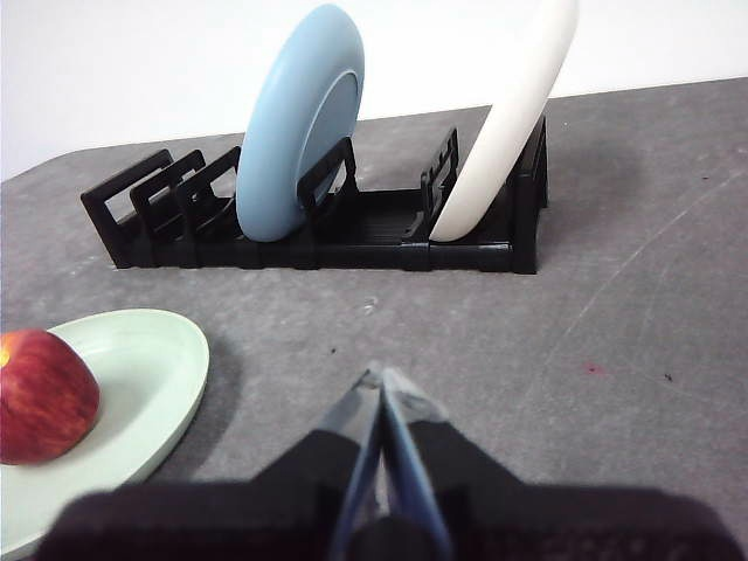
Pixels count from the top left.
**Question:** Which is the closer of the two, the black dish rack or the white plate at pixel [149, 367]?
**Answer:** The white plate.

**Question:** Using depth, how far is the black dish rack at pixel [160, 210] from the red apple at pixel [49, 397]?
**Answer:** 28.1 cm.

